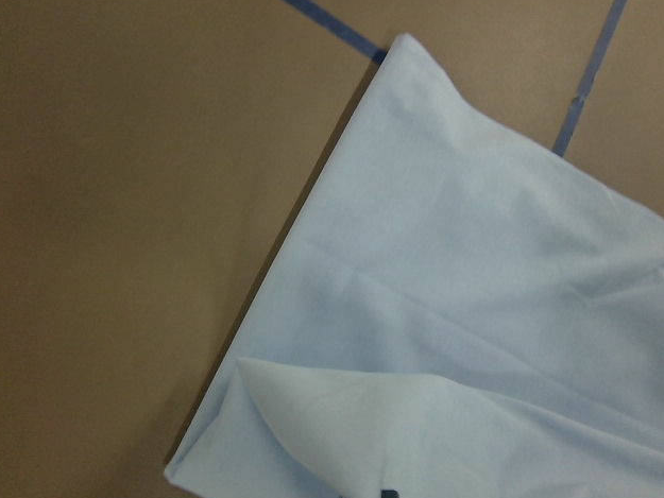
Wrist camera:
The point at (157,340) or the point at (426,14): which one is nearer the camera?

point at (157,340)

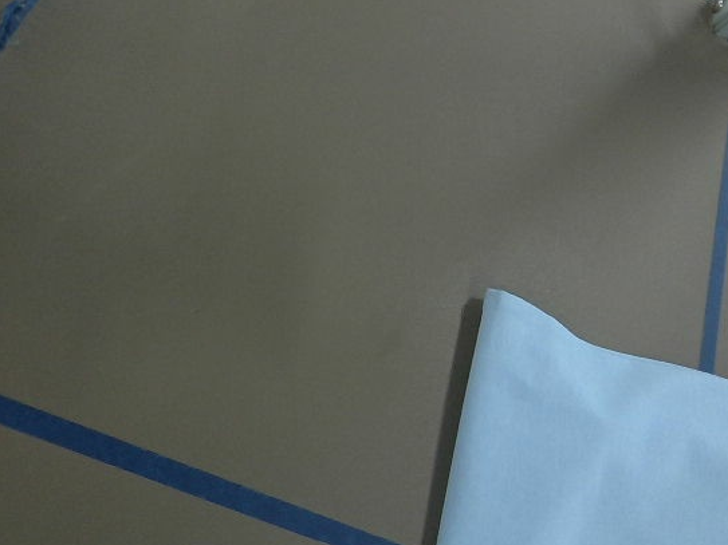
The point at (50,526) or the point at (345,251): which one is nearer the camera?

point at (50,526)

